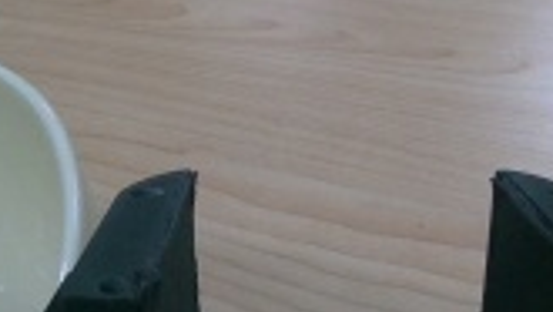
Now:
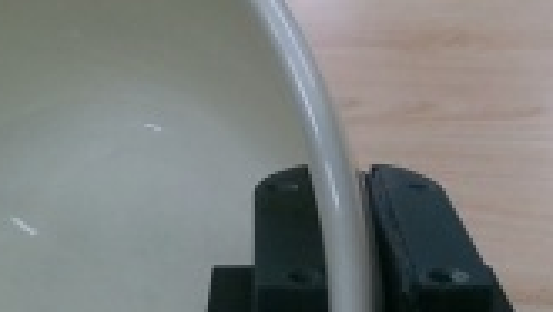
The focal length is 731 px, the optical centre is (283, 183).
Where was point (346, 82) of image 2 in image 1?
[269, 3]
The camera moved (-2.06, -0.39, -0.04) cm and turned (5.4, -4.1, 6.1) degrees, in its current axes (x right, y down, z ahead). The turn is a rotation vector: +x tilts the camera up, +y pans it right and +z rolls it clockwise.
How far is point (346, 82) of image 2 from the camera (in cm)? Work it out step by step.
In image 1: (269, 3)
Lens distortion: small
With the camera's turn undone = (269, 3) rotated by (-5.4, 4.1, -6.1) degrees = (306, 74)
Parallax in x = 306 - 346 = -40 px
Pixels from centre = 306 - 283 = 23 px
Depth = (focal length · move right - pixels from centre · move ahead) / parallax = (731 · (-2.06) - 23 · (-0.04)) / (-40) = (-1505.86 - (-0.92)) / (-40) = -1504.94 / (-40) = 37.6 cm
